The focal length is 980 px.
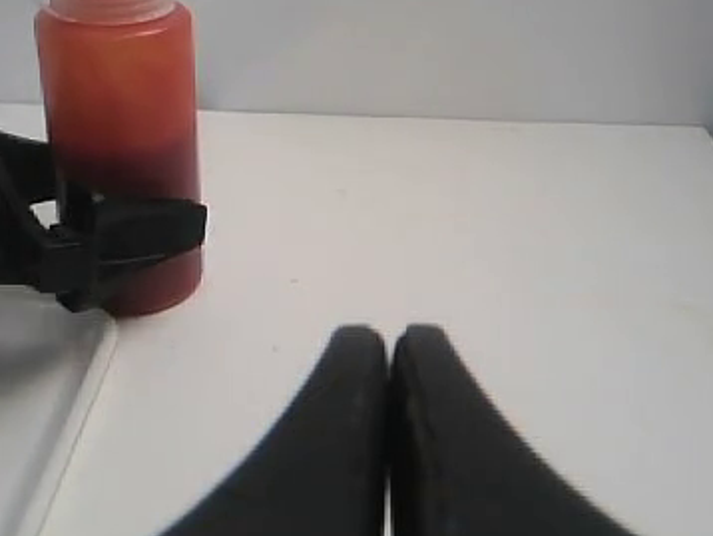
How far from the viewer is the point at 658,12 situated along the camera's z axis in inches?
28.35

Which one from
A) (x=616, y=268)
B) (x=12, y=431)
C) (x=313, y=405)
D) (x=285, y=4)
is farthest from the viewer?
(x=285, y=4)

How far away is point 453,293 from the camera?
54.4 cm

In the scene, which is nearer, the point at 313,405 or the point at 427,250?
the point at 313,405

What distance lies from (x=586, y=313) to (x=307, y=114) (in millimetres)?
326

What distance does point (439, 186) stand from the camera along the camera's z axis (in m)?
0.663

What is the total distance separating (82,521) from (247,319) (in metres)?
0.150

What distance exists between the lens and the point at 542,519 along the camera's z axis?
76 millimetres

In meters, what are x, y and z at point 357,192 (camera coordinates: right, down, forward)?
(0.001, -0.050, 0.650)

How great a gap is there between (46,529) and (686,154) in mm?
529

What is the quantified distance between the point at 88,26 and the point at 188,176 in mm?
95

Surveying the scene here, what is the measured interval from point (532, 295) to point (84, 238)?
0.246m

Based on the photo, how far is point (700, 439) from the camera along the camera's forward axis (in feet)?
1.459

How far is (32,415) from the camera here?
1.450ft

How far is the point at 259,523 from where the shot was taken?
0.247 feet

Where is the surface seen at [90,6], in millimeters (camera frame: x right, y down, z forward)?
(-122, -120, 445)

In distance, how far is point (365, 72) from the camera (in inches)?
29.67

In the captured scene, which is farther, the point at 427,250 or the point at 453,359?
the point at 427,250

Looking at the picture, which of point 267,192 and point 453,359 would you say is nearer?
point 453,359

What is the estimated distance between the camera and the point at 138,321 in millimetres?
510

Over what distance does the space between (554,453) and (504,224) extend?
0.213m

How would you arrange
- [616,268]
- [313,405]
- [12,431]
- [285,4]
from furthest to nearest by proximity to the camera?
1. [285,4]
2. [616,268]
3. [12,431]
4. [313,405]

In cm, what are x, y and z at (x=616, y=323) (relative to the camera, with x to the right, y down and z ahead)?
(13.8, 2.9, 52.3)
